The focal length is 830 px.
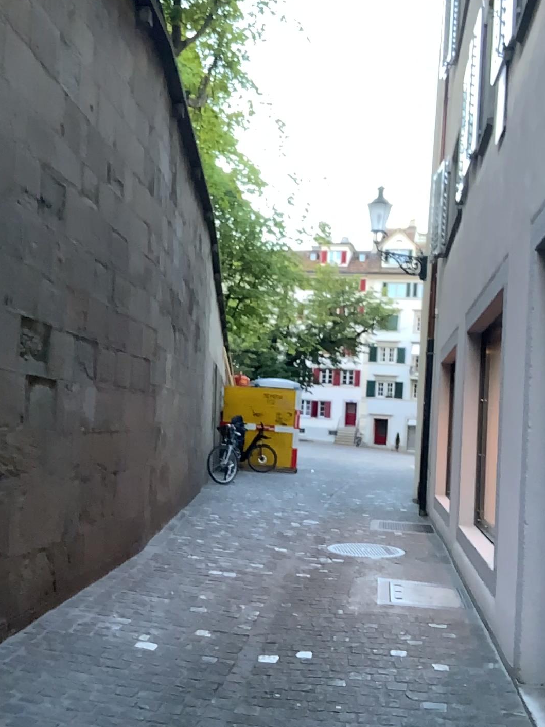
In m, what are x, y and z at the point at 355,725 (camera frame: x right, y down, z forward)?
(0.33, 1.45, 3.33)

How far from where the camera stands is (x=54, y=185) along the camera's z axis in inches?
186

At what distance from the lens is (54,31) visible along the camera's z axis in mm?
4620

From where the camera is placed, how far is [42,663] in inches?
150

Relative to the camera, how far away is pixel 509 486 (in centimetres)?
439

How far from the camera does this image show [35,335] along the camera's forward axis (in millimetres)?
4535

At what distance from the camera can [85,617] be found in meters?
4.65

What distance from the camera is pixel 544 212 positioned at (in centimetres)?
354

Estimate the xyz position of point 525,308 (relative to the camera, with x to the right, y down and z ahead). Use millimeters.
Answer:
(1268, -274, 4129)

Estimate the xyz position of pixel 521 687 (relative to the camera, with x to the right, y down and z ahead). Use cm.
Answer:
(114, 148, 380)

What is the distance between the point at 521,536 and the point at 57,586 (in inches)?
106

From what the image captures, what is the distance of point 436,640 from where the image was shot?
4.62 meters

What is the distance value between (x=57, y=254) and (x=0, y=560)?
1.78 meters

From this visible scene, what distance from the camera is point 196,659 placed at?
13.4ft
